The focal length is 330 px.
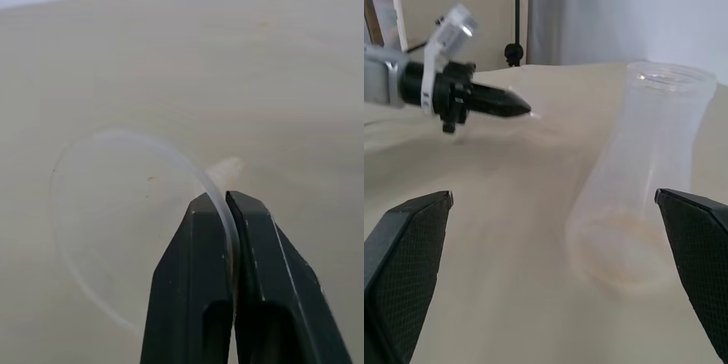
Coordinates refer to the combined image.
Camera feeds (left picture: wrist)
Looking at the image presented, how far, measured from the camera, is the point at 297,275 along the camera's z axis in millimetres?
62

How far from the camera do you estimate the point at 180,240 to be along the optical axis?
0.225ft

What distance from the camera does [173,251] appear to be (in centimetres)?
6.7

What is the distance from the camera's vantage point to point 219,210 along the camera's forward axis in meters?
0.076

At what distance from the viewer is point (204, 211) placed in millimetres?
74

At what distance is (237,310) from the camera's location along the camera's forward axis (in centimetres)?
6.6

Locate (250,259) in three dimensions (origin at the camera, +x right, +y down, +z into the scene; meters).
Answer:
(0.014, 0.015, 0.064)

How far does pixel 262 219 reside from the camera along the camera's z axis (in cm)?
7.2

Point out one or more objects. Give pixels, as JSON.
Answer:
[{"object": "funnel", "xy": [128, 223]}]

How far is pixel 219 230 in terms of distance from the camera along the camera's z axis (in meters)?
0.069
